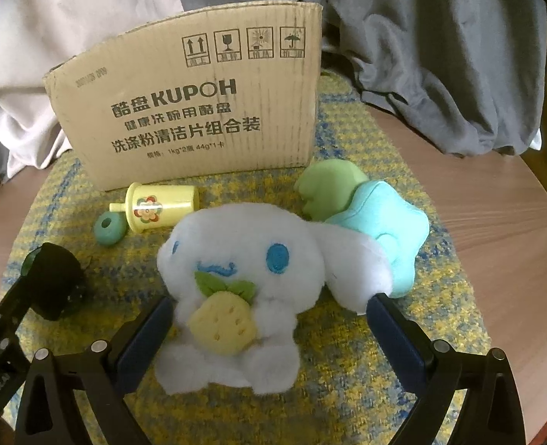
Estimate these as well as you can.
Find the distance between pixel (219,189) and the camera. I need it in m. 0.213 m
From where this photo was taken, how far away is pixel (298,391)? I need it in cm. 11.3 cm
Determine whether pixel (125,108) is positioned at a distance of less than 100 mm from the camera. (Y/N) N
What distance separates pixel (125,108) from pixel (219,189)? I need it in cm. 11.3 cm
